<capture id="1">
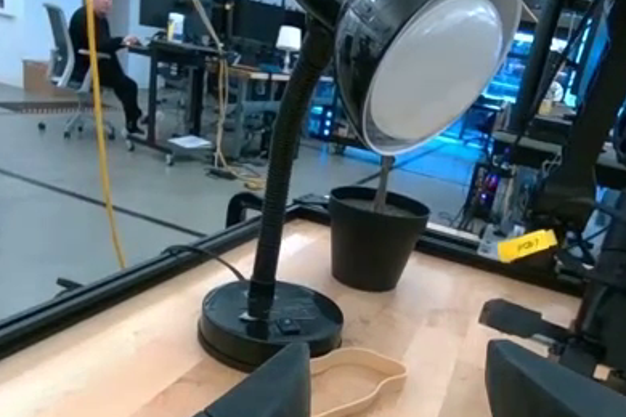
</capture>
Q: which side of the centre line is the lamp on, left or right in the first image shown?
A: right
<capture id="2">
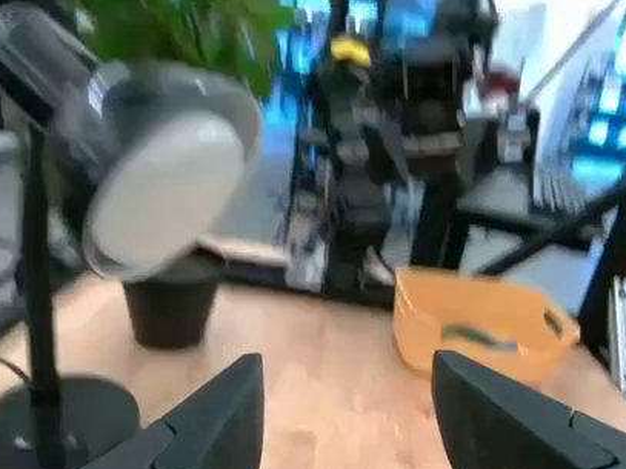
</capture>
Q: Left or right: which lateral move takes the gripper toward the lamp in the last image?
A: left
